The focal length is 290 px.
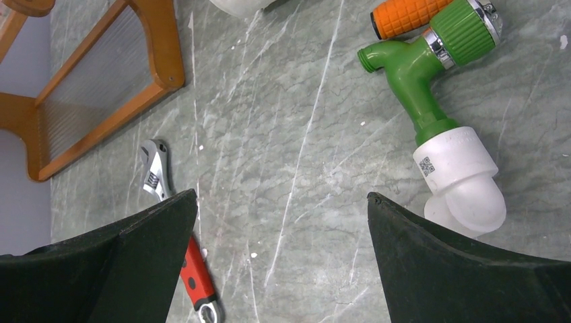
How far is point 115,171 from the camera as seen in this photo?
474mm

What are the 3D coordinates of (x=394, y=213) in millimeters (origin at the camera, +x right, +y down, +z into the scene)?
(39, 20, 108)

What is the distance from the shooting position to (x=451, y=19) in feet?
0.57

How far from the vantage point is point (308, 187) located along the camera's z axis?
0.27 m

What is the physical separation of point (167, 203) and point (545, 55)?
0.751 ft

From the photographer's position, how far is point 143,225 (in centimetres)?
9.8

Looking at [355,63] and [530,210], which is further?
[355,63]

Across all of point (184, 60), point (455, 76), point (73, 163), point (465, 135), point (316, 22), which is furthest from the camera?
point (73, 163)

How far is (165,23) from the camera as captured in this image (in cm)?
37.5

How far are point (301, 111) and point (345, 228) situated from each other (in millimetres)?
113

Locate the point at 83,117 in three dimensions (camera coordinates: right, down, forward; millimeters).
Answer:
(-363, -75, 508)

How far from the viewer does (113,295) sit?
0.08 metres

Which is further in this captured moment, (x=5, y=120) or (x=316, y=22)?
(x=5, y=120)

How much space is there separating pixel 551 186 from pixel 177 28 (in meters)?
0.42

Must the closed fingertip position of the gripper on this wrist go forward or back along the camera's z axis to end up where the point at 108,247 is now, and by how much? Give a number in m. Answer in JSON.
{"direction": "back", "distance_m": 0.069}

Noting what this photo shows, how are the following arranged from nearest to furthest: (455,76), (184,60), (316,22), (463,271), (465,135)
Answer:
(463,271), (465,135), (455,76), (316,22), (184,60)

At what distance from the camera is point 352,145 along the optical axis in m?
0.24

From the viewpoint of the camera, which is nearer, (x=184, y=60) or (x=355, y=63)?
(x=355, y=63)

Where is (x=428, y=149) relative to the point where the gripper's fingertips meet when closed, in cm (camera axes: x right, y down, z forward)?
(8.7, -2.5, 2.2)

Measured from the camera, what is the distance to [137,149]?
43.7 cm

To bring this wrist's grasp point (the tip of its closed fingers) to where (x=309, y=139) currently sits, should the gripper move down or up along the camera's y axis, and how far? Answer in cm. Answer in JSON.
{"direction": "up", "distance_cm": 3.7}

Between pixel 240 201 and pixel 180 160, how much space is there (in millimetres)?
115

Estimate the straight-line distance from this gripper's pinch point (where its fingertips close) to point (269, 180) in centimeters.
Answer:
14.5

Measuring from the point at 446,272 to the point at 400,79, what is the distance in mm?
155

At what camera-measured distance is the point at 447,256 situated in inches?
2.80

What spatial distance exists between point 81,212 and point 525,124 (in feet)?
2.19

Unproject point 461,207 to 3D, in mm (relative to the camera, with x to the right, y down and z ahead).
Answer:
(95, 26, 161)
